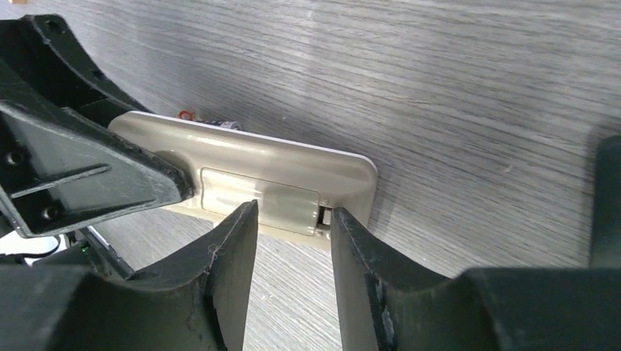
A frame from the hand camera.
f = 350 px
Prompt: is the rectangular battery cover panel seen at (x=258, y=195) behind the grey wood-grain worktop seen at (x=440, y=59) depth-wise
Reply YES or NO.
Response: YES

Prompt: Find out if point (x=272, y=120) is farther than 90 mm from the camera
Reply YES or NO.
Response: YES

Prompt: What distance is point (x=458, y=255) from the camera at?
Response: Around 148 mm

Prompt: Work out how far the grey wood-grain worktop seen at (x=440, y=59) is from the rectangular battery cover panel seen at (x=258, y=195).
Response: Around 92 mm

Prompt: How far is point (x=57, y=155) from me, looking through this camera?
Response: Around 156 mm

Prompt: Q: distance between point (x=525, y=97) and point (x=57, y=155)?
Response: Around 192 mm

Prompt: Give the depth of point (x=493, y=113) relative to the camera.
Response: Around 125 mm

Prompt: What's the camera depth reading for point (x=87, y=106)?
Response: Around 178 mm

